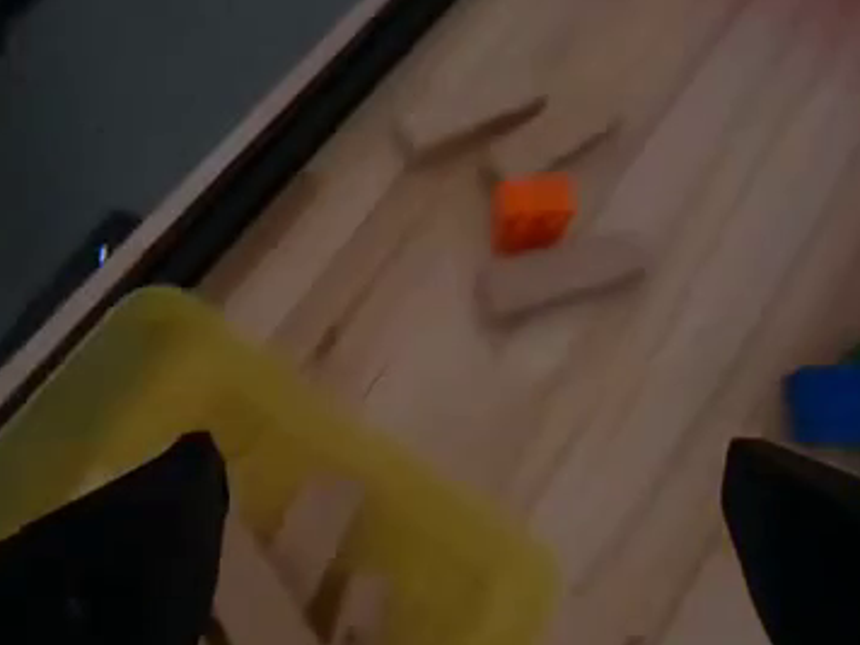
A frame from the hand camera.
Tip to tip, the pale wooden block near <320, 518> measures about 42 mm.
The distance separating the yellow tray near <163, 375> and the orange brick near <535, 199> is roughly 178 mm.
The breadth of the pale wooden block near <320, 518> is about 23 mm.
From where the picture was taken, the pale wooden block near <320, 518> is about 303 mm away.
Measured across, the orange brick comes to 36 mm.
In this image, the depth of the yellow tray is roughly 326 mm.
